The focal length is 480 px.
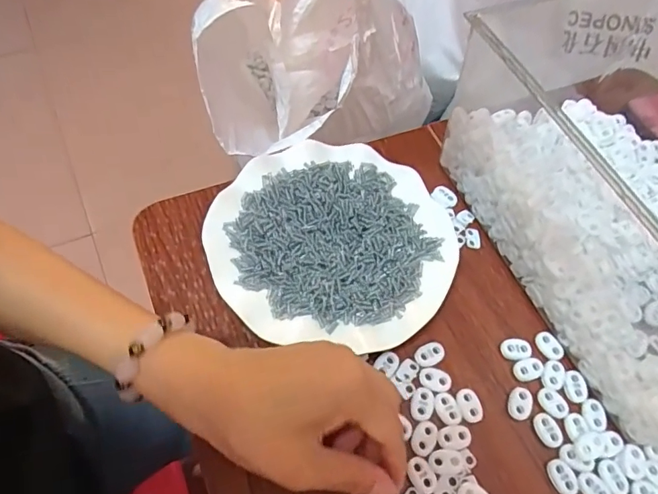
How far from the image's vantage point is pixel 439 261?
372 mm

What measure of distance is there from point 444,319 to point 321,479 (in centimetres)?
16.3

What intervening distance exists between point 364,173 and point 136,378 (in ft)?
0.802

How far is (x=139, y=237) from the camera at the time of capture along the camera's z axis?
37.5 cm

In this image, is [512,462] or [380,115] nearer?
[512,462]

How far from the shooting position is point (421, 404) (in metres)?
0.332

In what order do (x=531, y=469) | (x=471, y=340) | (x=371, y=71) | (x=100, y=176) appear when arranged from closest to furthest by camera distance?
(x=531, y=469) < (x=471, y=340) < (x=371, y=71) < (x=100, y=176)

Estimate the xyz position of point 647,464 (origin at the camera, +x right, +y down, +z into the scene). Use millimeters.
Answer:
(213, 145, 322)

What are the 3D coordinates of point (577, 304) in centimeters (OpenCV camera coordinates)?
(17.7, 4.1, 34.4)

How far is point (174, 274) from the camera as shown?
1.203 feet

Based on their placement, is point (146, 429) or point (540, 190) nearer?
point (540, 190)

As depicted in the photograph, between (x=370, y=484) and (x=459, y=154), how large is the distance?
0.889 feet

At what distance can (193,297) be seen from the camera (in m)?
0.362

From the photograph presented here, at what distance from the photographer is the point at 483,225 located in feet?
1.344

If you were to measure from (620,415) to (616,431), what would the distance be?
0.47 inches

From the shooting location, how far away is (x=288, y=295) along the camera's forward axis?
35.3 cm

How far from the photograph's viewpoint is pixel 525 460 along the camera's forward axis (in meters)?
0.323

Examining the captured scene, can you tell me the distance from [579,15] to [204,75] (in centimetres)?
57.8

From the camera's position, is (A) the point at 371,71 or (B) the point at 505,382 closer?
(B) the point at 505,382

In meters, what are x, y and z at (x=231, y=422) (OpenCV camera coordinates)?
(-0.049, 0.088, 0.242)

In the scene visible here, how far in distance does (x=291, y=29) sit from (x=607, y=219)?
44.3 centimetres

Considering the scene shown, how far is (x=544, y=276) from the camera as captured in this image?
0.364 m

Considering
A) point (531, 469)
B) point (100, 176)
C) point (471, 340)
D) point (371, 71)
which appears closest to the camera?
point (531, 469)
